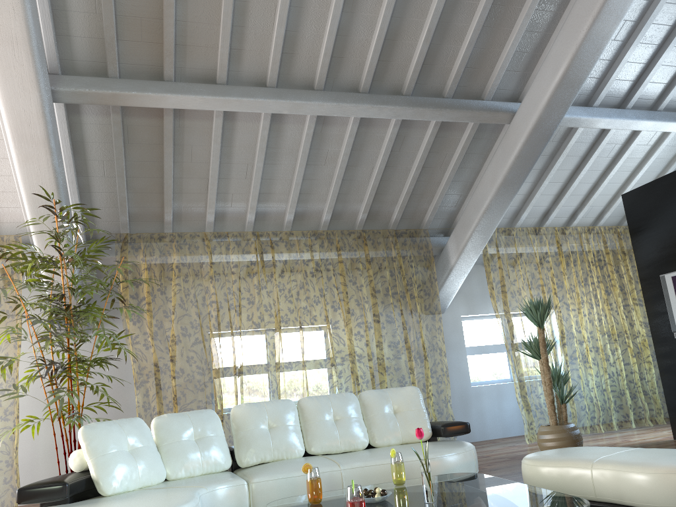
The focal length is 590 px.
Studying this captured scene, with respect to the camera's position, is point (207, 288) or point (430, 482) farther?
point (207, 288)

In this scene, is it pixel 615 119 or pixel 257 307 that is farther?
pixel 257 307

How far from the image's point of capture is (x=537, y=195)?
7056mm

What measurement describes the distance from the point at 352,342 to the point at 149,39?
1203 centimetres

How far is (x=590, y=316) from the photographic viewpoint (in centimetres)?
1381

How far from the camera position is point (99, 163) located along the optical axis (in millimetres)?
5375

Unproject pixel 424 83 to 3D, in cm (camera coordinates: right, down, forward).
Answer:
(81, -159, 548)

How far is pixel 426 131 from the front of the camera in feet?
19.5

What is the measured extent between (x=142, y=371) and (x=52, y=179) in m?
7.65

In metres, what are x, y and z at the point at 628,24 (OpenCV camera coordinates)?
(2.71, -2.14, 5.46)

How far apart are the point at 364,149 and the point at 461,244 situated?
5.43ft

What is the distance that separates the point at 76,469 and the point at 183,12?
3.29 metres

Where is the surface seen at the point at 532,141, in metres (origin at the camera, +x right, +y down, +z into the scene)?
(1.85, -1.06, 5.56)

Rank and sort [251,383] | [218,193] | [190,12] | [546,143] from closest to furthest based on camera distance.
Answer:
[190,12] → [546,143] → [218,193] → [251,383]

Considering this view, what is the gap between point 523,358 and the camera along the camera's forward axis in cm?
1296

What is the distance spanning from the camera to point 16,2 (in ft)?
11.8

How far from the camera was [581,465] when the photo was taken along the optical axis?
3.03 meters

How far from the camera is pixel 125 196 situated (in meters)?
5.66

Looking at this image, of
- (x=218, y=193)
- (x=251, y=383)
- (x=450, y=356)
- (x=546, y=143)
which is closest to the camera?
(x=546, y=143)

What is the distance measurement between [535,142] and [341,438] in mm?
3334

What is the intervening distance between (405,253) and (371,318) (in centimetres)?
155

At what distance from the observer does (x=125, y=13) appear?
14.4 ft

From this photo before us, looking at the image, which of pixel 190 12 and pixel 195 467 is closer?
pixel 195 467
